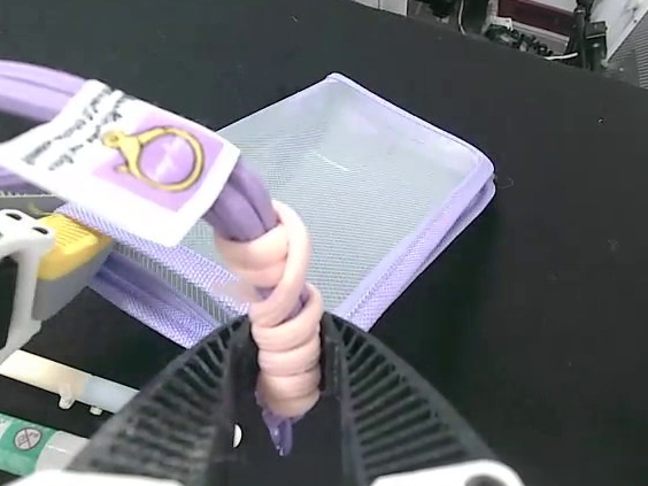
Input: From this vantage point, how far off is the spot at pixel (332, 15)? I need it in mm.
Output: 393 mm
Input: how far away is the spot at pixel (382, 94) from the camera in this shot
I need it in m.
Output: 0.351 m
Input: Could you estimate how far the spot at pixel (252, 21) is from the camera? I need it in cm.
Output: 37.8 cm
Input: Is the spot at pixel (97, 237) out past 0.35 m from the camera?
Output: no
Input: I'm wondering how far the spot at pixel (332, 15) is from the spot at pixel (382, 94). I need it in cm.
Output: 8.9 cm
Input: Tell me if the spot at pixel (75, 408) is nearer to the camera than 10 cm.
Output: no
